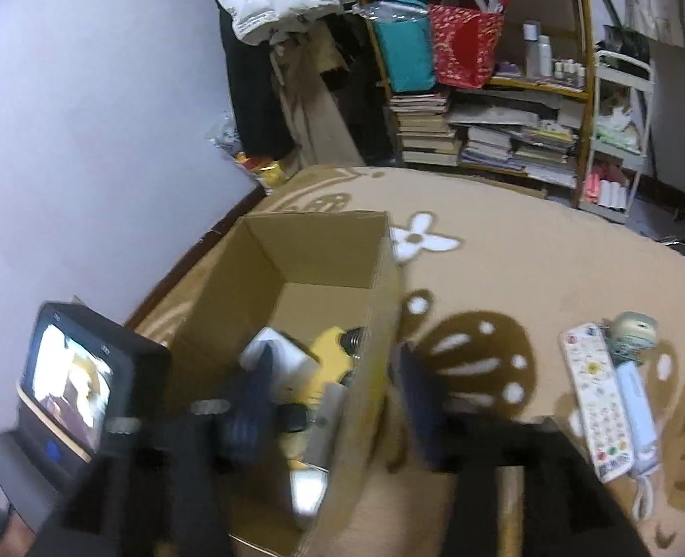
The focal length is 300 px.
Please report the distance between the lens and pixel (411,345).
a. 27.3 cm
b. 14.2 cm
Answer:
a. 27.3 cm
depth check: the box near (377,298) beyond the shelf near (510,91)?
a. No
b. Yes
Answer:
a. No
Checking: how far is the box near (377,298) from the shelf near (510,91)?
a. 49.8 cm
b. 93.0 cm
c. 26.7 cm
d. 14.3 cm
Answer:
b. 93.0 cm
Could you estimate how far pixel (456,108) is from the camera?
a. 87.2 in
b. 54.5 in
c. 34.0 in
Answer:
c. 34.0 in
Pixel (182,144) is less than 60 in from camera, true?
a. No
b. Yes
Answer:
b. Yes
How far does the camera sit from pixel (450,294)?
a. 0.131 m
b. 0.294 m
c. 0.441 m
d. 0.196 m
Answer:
b. 0.294 m
